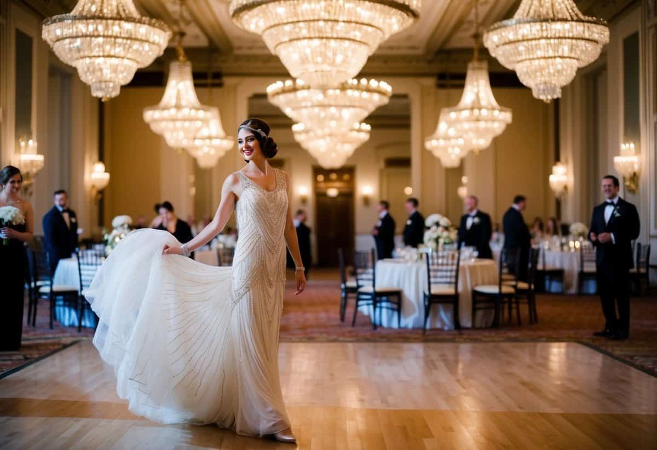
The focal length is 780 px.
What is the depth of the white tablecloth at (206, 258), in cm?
1223.4
